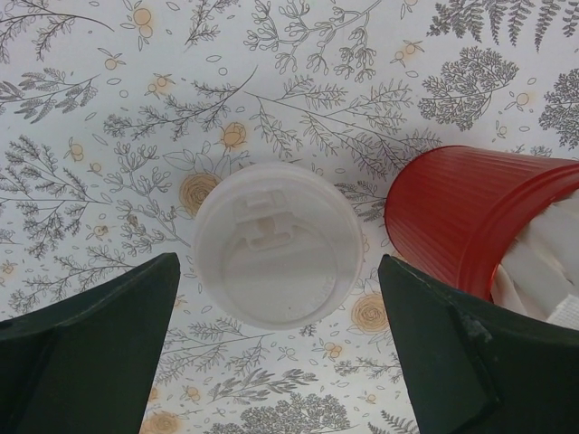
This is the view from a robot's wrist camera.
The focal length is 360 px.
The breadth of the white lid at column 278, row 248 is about 86 mm.
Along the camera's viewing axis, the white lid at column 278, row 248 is 171 mm out.
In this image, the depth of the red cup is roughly 185 mm.
